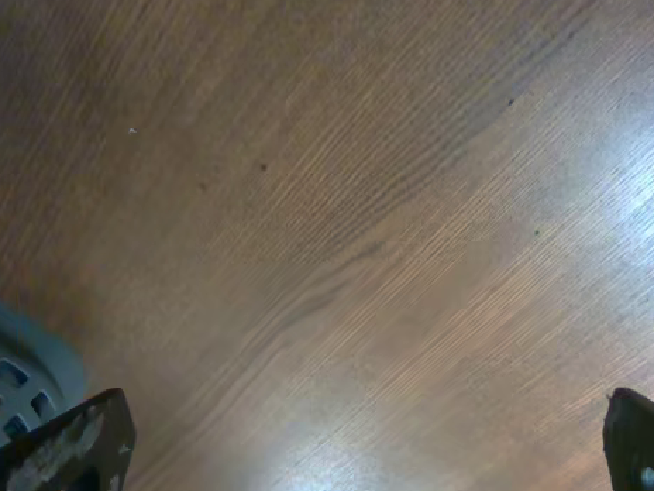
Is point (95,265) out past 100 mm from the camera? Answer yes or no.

yes

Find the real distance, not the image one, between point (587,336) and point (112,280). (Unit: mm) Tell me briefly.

I'd say 323 mm.

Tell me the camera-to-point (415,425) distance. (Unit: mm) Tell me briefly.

It's about 335 mm away.

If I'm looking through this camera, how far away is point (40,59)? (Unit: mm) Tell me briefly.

It's 278 mm away.

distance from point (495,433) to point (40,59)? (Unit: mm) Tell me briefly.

383 mm or so.

